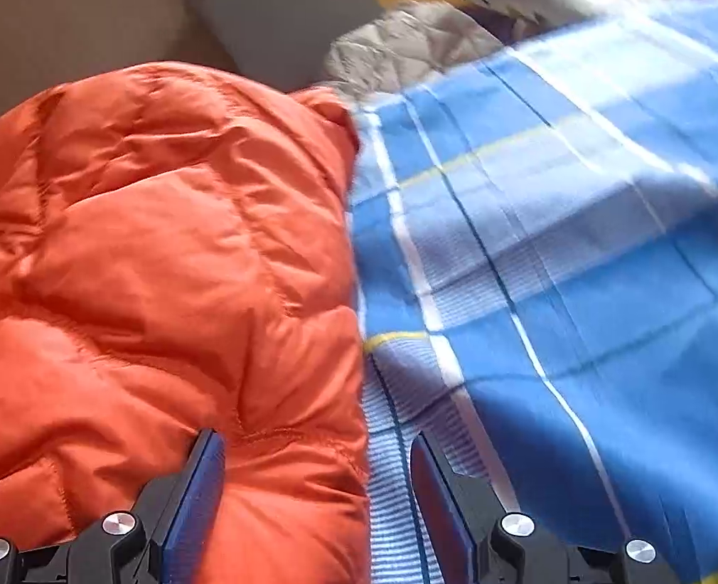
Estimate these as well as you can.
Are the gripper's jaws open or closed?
Open.
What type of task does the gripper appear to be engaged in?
Handling or arranging soft fabric items.
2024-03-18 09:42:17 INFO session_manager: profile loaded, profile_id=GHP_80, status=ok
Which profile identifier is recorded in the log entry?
The recorded profile identifier is GHP_80.
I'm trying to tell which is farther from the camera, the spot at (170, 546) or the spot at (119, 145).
spot at (119, 145)
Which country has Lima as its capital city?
Lima is the capital city of Peru.
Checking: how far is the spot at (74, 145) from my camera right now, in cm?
13.9
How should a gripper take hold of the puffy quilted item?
Gently pinch a fold of fabric.
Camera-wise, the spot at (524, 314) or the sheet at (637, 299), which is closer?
sheet at (637, 299)
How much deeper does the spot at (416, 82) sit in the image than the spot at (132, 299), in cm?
62.2
